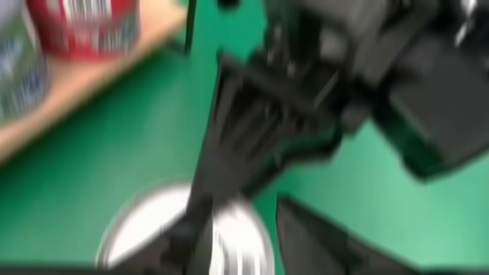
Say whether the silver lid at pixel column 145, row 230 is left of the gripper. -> yes
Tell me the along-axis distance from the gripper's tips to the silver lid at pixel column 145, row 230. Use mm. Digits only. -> 29
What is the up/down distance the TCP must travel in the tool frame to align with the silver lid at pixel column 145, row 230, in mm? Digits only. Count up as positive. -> -28
